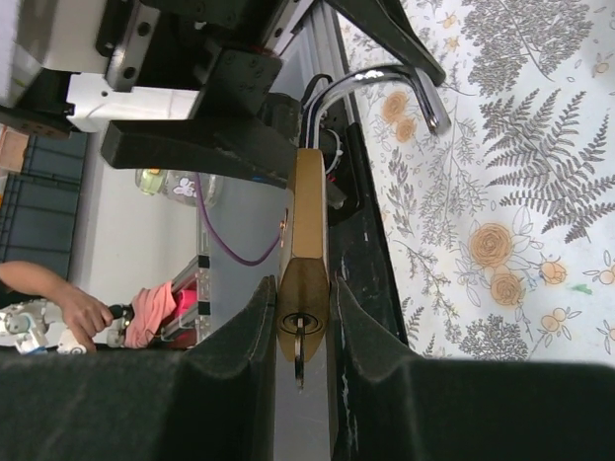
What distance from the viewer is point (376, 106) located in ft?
1.63

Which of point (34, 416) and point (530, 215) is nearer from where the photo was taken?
point (34, 416)

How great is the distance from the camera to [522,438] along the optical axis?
3.0cm

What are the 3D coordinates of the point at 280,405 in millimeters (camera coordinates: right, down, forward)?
(-39, 258, 568)

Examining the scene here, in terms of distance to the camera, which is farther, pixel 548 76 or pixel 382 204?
pixel 382 204

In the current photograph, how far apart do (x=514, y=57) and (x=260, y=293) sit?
14.09 inches

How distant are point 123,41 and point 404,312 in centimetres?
34.8

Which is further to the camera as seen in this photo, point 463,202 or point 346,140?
point 346,140

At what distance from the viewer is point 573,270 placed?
286mm

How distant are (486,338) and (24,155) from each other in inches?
98.65

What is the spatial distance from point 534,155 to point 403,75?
206 millimetres

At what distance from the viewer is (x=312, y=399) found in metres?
0.51

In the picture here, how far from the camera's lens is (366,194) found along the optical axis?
49.1 centimetres

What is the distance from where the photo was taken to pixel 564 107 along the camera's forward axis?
31.1cm

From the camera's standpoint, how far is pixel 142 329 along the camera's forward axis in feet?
3.26

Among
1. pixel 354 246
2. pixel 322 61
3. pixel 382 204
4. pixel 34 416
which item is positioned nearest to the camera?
pixel 34 416

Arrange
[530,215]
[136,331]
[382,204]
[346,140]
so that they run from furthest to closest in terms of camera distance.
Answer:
1. [136,331]
2. [346,140]
3. [382,204]
4. [530,215]

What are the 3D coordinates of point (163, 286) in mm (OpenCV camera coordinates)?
(-385, 150, 1033)

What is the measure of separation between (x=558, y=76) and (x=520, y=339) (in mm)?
219

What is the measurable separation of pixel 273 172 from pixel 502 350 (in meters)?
0.25

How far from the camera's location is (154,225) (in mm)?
2363

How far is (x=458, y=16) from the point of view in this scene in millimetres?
413

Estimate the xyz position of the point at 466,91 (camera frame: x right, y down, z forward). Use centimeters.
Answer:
(16.1, -14.1, 39.0)
